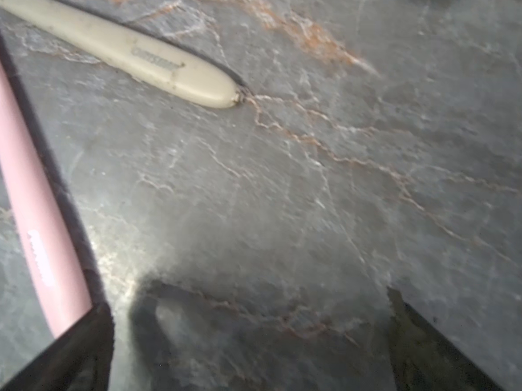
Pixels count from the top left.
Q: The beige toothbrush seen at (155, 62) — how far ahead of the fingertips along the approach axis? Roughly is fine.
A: Approx. 0.05 metres.
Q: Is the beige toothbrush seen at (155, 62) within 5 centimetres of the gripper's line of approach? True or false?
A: False.
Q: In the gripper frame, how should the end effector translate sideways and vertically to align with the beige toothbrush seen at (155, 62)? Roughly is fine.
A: Left: 0.03 metres, up: 0.07 metres.
